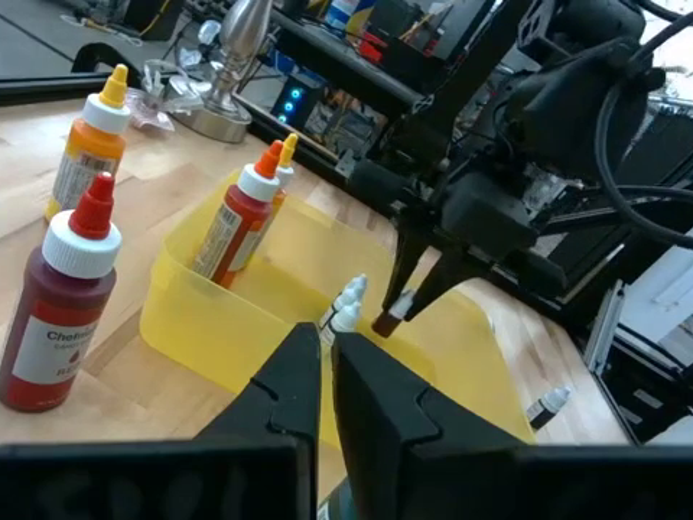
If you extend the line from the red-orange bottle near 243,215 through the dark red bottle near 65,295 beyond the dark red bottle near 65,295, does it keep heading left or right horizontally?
left
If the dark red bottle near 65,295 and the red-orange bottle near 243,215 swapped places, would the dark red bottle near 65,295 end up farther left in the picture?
no
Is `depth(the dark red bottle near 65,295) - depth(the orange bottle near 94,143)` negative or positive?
negative
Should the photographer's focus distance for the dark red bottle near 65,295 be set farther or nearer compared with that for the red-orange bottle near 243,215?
nearer
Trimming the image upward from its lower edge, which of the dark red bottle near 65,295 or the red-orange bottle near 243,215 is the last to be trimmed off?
the red-orange bottle
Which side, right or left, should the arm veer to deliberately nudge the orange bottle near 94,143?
left
